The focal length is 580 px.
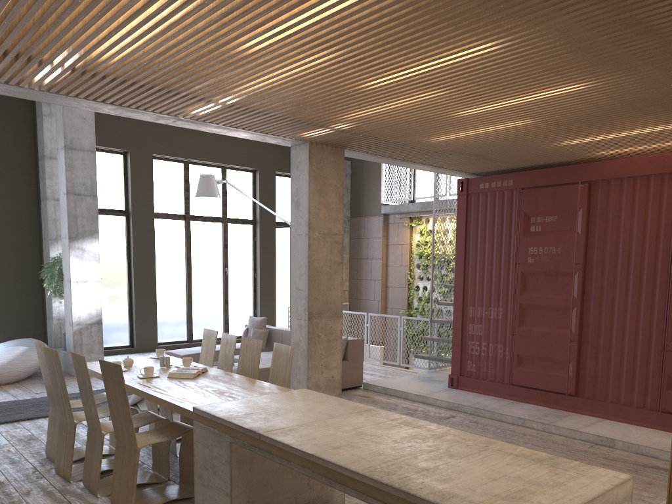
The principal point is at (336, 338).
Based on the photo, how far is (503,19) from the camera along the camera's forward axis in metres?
3.13

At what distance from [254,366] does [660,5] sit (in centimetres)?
421

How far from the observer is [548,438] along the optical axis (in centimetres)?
657

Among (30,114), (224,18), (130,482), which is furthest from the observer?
(30,114)

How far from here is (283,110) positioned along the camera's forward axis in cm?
501

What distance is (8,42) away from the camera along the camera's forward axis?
3535mm

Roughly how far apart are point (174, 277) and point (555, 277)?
872cm

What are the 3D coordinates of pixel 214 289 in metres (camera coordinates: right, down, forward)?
(-2.92, -1.18, 13.87)

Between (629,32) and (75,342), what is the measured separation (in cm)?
907

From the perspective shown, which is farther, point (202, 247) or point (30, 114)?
point (202, 247)

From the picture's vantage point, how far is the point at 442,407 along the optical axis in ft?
26.1

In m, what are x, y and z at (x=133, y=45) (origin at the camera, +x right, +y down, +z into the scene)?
(-1.28, -1.85, 3.64)

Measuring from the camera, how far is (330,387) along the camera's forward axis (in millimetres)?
6834

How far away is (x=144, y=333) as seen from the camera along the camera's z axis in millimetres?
12598

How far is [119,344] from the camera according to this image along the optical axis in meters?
12.5

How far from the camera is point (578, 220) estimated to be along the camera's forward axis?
279 inches

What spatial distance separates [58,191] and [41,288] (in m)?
1.85

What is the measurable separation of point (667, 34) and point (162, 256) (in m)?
11.2

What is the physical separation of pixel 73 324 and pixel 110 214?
130 inches

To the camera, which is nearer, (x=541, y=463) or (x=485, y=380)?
(x=541, y=463)

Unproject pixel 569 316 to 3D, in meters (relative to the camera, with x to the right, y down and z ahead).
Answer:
(2.95, -0.28, 7.28)

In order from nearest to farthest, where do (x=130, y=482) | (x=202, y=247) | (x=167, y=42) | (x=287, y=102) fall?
(x=167, y=42), (x=130, y=482), (x=287, y=102), (x=202, y=247)

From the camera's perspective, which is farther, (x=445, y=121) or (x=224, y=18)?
(x=445, y=121)
